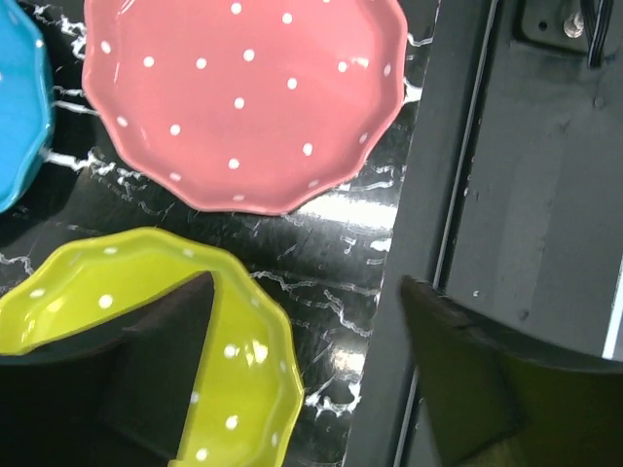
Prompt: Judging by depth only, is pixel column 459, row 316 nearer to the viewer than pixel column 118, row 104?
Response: yes

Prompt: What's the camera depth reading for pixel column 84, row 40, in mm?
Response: 247 mm

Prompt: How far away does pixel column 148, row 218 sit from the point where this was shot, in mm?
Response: 251 mm

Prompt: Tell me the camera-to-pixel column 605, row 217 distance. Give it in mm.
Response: 260 mm

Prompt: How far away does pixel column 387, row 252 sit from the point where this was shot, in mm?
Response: 258 mm

